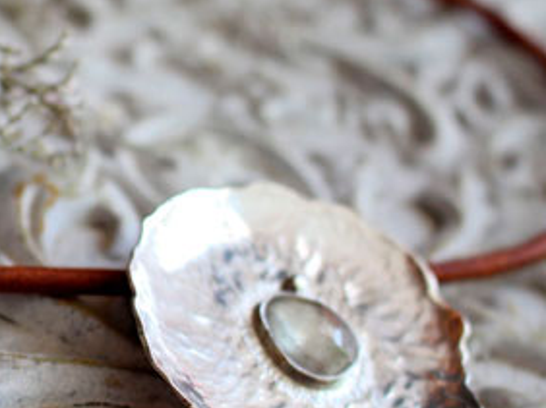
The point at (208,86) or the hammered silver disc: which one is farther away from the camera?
point at (208,86)
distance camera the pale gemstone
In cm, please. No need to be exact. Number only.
16
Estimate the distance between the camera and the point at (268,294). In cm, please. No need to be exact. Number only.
16
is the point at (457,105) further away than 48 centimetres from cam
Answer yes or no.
No.
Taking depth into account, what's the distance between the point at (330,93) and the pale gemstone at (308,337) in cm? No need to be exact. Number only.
6
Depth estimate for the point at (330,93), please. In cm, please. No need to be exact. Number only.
21
